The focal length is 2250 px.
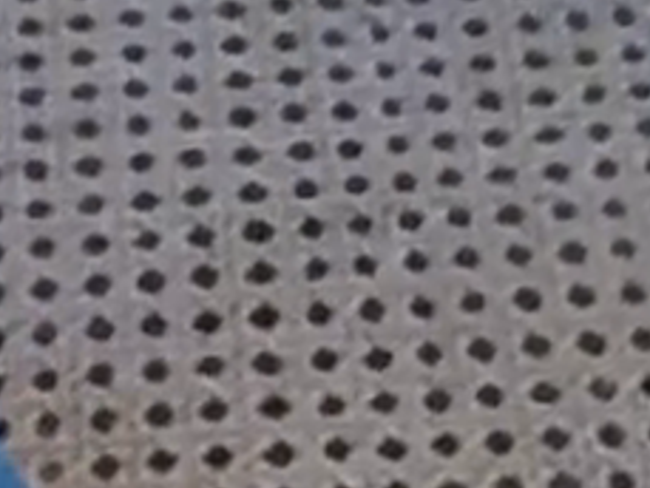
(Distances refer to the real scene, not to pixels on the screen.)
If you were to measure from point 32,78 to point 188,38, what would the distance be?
4.3 cm

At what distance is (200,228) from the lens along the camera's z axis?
558mm

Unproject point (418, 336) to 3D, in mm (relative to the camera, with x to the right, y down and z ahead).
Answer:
(22, 22, 541)

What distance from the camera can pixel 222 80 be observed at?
23.27 inches

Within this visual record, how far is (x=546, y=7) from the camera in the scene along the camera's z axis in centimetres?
60.6

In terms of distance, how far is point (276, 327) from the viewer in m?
0.542

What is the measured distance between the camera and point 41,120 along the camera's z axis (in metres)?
0.581

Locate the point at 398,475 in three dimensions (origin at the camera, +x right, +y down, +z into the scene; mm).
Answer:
(17, 53, 521)

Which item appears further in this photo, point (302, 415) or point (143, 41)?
point (143, 41)

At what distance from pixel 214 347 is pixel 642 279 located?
0.105m

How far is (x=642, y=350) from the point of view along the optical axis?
0.543 metres

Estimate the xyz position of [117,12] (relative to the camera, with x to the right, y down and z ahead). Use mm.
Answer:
(-56, -62, 605)

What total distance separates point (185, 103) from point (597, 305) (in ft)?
0.391

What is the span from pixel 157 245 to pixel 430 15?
0.104m

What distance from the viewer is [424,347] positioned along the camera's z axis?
21.22 inches

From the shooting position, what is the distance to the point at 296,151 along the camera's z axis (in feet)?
1.882

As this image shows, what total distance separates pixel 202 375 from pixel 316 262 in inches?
1.65

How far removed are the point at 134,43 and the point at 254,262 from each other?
0.081 metres

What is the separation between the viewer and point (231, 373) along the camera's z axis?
1.753 ft
